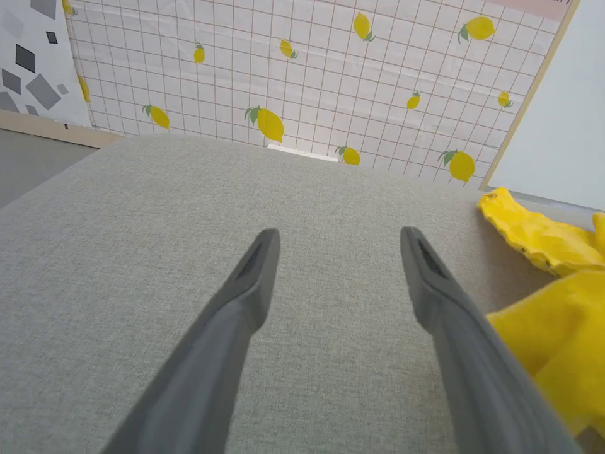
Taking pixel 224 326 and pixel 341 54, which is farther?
pixel 341 54

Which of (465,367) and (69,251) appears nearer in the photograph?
(465,367)

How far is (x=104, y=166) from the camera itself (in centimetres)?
35.2

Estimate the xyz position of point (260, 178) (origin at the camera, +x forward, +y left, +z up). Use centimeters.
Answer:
(35.0, 4.7, 5.6)

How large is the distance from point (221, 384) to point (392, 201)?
30.8cm

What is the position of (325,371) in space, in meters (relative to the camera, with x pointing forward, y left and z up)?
(0.183, -0.014, -0.085)

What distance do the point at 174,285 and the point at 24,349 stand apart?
0.278ft

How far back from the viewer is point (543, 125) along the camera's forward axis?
915 mm

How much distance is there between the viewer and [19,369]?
0.563 ft

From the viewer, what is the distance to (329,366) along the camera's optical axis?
0.186 meters

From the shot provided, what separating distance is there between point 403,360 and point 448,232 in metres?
0.161

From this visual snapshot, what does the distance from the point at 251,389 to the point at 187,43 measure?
0.892 meters

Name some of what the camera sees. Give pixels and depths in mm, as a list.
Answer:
- lemon-print grid wall [304,76]: 800 mm

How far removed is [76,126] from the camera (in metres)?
1.012

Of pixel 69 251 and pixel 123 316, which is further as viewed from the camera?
pixel 69 251

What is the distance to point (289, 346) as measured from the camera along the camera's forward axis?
193mm

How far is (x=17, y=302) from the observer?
204mm

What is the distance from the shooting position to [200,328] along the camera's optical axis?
72mm
